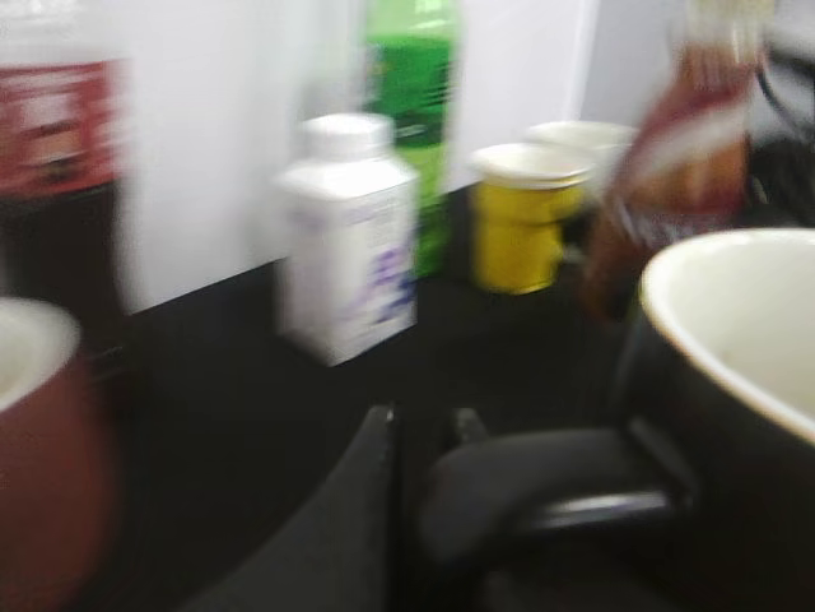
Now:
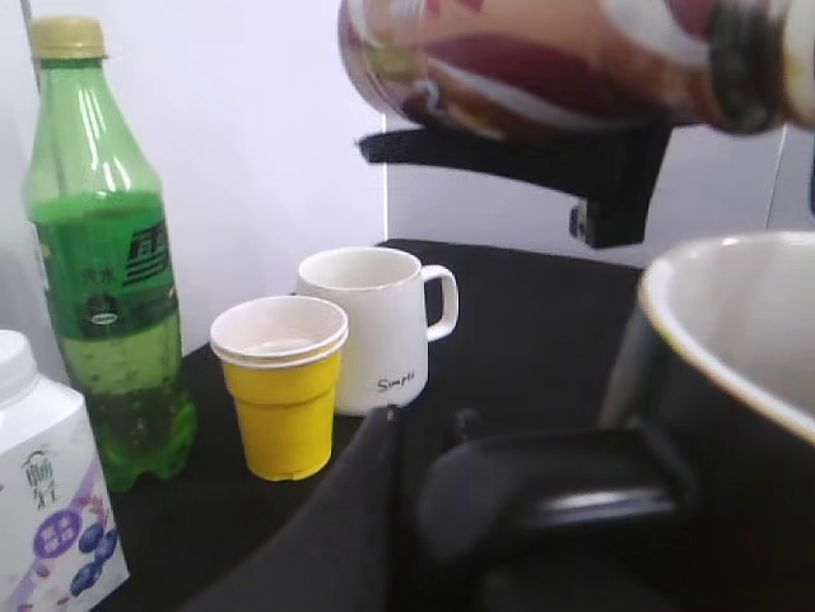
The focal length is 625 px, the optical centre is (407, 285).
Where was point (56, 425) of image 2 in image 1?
[399, 186]
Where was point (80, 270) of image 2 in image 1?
[404, 87]
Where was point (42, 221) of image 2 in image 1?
[383, 44]
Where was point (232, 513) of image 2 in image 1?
[475, 303]
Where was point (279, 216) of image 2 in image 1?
[489, 103]
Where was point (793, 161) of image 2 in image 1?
out of view
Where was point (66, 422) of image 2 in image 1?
[403, 186]
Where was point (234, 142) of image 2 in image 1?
[471, 26]
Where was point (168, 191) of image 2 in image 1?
hidden
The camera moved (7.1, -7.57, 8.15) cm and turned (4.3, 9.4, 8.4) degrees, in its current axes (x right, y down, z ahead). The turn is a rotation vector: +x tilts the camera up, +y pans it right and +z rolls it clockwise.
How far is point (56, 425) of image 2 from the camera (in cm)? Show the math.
Match in image 1: (399, 186)
Lens distortion: small
With the camera's turn undone = (399, 186) rotated by (-4.3, -9.4, -8.4) degrees = (285, 242)
Disparity in x = 285 - 56 = 229 px
Pixels from centre = 285 - 407 = -122 px
Depth = (focal length * move right - pixels from centre * move ahead) / disparity = (625 * 7.1 - (-122) * 8.15) / 229 = (4437.5 - (-994.3)) / 229 = 5431.8 / 229 = 23.7 cm
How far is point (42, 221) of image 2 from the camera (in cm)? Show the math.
Match in image 1: (383, 44)
Lens distortion: small
With the camera's turn undone = (383, 44) rotated by (-4.3, -9.4, -8.4) degrees = (249, 105)
Disparity in x = 249 - 42 = 207 px
Pixels from centre = 249 - 407 = -158 px
Depth = (focal length * move right - pixels from centre * move ahead) / disparity = (625 * 7.1 - (-158) * 8.15) / 207 = (4437.5 - (-1287.7)) / 207 = 5725.2 / 207 = 27.7 cm
